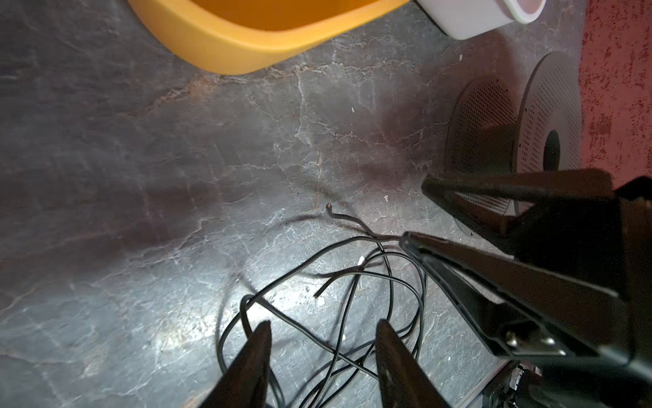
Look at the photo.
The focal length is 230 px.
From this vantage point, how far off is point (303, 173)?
16.8 cm
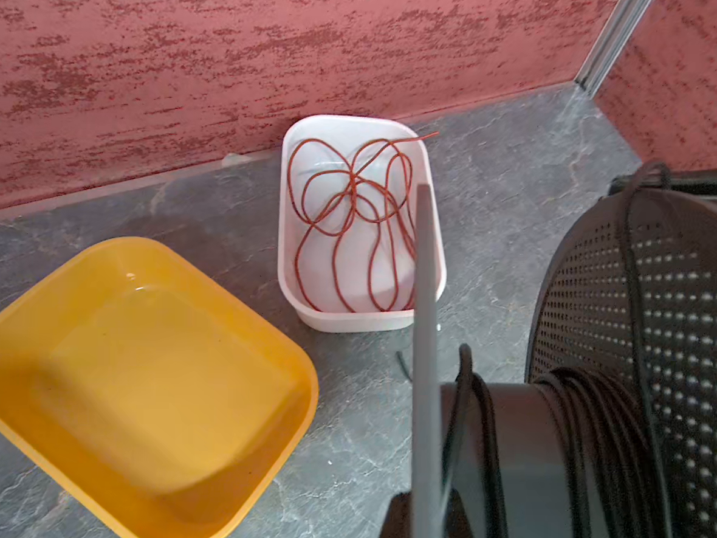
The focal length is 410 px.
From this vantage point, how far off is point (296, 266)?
46.6 cm
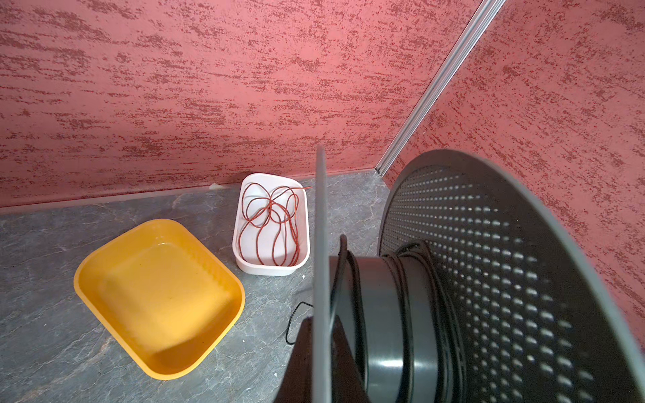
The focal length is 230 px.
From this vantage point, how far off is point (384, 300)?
10.6 cm
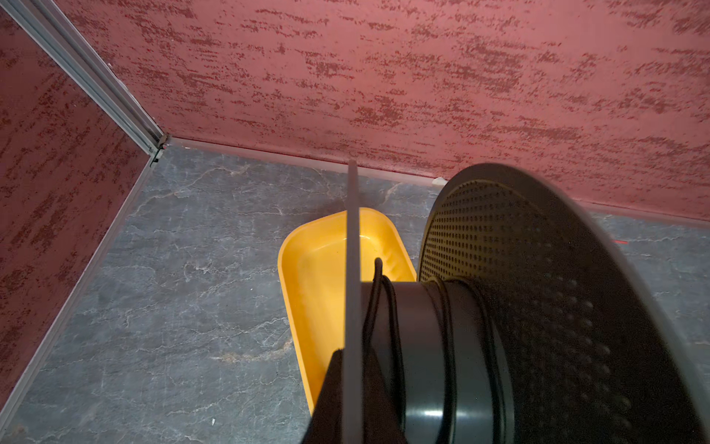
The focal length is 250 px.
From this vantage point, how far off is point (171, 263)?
37.9 cm
